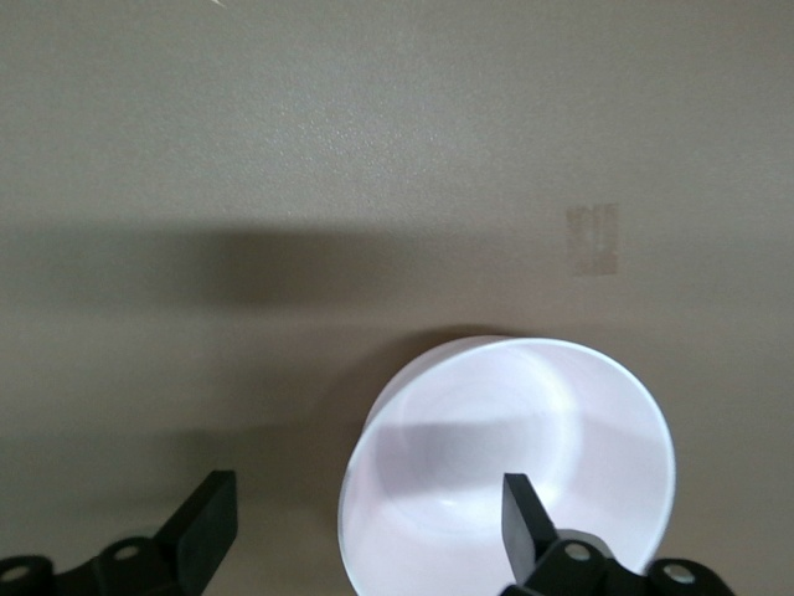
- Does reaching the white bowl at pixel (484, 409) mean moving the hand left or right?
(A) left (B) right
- B
